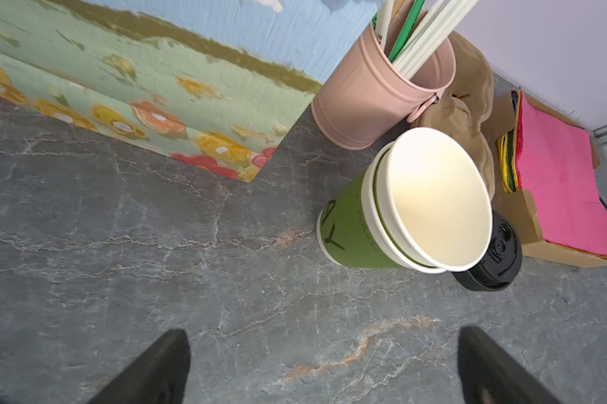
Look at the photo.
Looking through the camera, which side of the lid does the pink straw pail not sit on, right or left?

Right.

Tap the lid on its side nearest the pink straw pail. Does it scoot right or left as the camera sees it?

Right.

In image coordinates where y increases downward, which object has the smaller y value: the pink straw pail or the lid?

The pink straw pail.

